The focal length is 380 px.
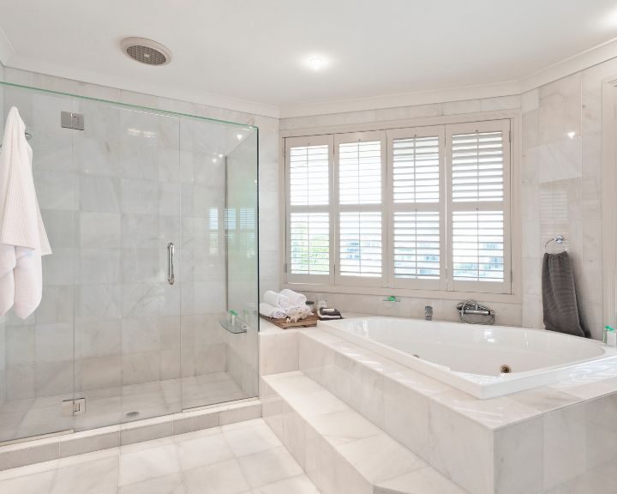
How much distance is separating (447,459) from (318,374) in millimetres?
1128

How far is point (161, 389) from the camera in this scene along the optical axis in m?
2.47

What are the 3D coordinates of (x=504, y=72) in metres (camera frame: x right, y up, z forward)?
(1.42, 1.27, 2.79)

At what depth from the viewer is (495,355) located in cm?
262

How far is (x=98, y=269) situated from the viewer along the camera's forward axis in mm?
2309

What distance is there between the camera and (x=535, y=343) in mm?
2549

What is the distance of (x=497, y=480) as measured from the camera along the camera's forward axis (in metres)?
1.28

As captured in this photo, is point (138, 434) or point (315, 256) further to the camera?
point (315, 256)

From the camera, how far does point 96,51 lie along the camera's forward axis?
2479 millimetres

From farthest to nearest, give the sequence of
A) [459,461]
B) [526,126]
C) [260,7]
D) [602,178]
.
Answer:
1. [526,126]
2. [602,178]
3. [260,7]
4. [459,461]

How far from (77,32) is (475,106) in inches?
111

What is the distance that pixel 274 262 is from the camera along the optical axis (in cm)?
353

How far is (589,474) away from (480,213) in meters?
1.93

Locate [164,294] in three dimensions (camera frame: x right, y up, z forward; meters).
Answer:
(-0.93, -0.31, 2.46)

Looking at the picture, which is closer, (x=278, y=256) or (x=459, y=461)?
(x=459, y=461)

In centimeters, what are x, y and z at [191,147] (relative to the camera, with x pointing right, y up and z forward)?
(-78, 66, 254)

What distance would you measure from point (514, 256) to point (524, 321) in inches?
19.6

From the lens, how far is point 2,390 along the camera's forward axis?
2.15m

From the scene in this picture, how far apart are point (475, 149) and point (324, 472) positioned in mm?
2546

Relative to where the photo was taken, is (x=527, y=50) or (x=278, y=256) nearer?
(x=527, y=50)

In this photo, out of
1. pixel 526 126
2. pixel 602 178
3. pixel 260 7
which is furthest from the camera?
pixel 526 126

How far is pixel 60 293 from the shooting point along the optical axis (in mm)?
2199

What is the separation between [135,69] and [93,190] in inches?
40.8
